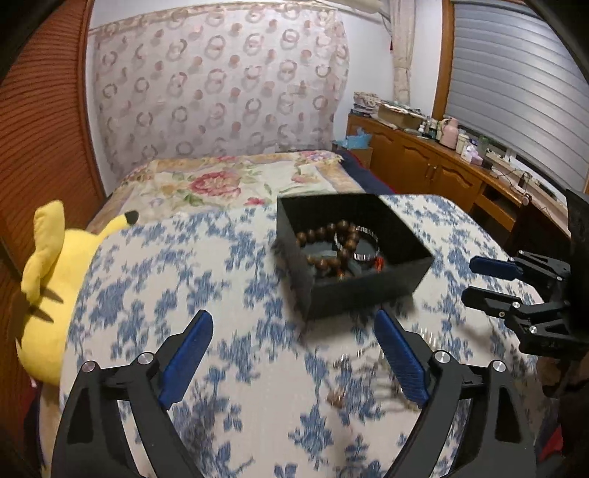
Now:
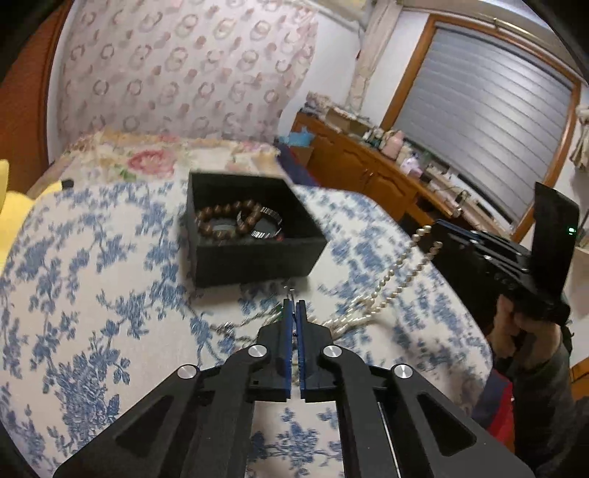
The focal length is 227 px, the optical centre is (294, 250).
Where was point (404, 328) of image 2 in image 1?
[499, 336]
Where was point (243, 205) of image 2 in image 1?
[338, 227]
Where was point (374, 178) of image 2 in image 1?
[439, 171]
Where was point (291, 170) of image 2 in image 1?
[358, 175]
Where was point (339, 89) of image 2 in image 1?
[383, 84]
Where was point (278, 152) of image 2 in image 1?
[340, 157]
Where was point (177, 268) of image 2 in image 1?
[281, 303]
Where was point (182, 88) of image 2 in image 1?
[228, 107]
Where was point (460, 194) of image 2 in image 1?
[522, 176]
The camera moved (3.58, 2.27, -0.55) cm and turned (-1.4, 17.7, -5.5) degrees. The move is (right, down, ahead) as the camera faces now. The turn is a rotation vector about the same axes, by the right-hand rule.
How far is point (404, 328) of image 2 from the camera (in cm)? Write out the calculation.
Match in image 1: (499, 336)
Lens distortion: too large to triangulate
Depth: about 24.9 cm
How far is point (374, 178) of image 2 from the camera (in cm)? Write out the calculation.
Match in image 1: (439, 171)
Lens distortion: too large to triangulate
Depth: about 144.9 cm
